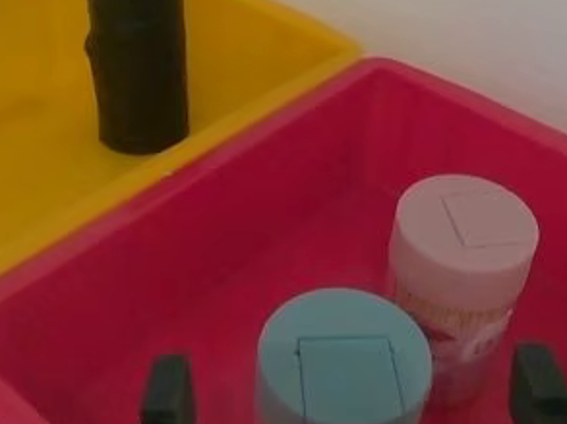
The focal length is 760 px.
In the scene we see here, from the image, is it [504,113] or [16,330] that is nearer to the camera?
[16,330]

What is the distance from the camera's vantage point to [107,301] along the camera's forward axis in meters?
0.28

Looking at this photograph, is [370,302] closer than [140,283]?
Yes

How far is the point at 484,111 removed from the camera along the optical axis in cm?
32.7

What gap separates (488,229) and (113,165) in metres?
0.21

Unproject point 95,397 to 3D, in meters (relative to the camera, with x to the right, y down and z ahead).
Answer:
(-0.070, 0.070, 0.289)

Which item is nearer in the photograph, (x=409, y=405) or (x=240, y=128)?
(x=409, y=405)

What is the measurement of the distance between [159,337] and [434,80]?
167mm

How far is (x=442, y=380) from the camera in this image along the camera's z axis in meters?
0.27

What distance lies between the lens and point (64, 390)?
28.1cm

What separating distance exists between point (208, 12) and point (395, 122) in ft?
0.42

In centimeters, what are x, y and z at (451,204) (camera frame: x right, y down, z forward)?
(5.8, -0.3, 25.9)

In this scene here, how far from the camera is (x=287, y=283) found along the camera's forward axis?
33.3cm

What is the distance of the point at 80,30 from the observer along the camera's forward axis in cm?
41.1

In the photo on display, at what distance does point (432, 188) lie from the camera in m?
0.27

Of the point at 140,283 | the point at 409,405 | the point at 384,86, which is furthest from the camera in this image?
the point at 384,86

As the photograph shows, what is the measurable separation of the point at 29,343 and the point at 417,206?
5.38 inches

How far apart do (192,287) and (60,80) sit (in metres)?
0.17

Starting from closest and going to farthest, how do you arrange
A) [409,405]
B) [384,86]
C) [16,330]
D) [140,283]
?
[409,405], [16,330], [140,283], [384,86]

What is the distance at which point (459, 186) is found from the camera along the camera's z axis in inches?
10.47

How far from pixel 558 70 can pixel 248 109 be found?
0.16 meters

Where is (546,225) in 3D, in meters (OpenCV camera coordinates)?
(0.115, 0.006, 0.326)

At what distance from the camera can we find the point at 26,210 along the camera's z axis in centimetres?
36.4
